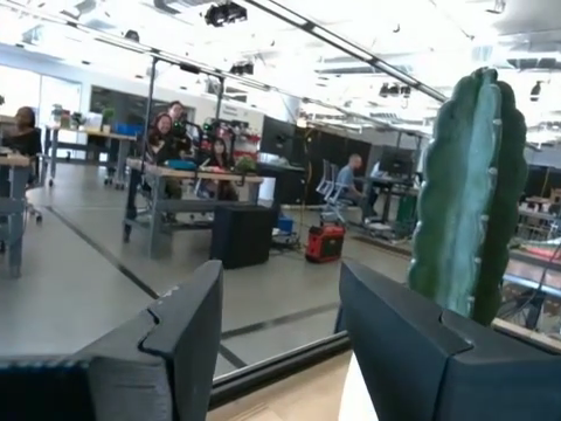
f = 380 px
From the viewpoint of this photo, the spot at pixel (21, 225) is two hundred forty-nine centimetres away.
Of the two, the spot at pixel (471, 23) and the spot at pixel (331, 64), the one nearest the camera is the spot at pixel (471, 23).
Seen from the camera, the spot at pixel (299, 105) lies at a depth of five hundred twenty centimetres.
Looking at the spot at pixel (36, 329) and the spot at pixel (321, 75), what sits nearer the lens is the spot at pixel (36, 329).
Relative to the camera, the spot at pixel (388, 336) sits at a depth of eight centimetres.
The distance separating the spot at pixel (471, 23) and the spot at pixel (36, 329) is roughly four hundred seventy-six centimetres.
